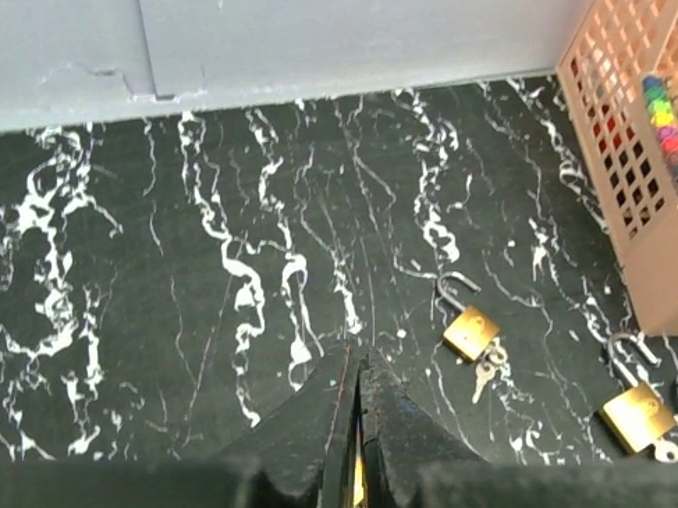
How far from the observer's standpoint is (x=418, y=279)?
1.614ft

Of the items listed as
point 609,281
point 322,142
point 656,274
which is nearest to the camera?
point 656,274

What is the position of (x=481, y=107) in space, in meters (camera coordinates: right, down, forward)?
(0.144, -0.147, 0.608)

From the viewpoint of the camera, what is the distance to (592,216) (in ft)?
1.79

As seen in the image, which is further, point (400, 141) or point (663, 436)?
point (400, 141)

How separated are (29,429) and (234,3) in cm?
36.1

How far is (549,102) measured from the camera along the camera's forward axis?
0.62 metres

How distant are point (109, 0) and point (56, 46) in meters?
0.06

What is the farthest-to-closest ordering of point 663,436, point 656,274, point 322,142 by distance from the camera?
point 322,142 → point 656,274 → point 663,436

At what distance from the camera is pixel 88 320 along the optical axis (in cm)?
44.5

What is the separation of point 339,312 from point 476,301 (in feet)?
0.37

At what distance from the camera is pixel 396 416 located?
0.10 metres

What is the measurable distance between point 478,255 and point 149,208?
277 millimetres

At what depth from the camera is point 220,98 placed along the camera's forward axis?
573 millimetres

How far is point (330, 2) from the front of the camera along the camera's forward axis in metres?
0.53

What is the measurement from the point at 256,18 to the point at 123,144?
15.8 cm

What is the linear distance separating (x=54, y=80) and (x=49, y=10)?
0.06 m

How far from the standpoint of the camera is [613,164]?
1.760ft

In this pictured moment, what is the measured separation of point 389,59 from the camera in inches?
23.50

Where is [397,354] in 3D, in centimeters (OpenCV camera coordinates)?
(4.5, 7.7, 45.5)

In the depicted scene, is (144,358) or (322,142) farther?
(322,142)

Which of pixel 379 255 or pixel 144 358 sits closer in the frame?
pixel 144 358

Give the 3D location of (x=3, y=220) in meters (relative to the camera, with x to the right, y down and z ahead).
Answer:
(-0.262, -0.026, 0.483)
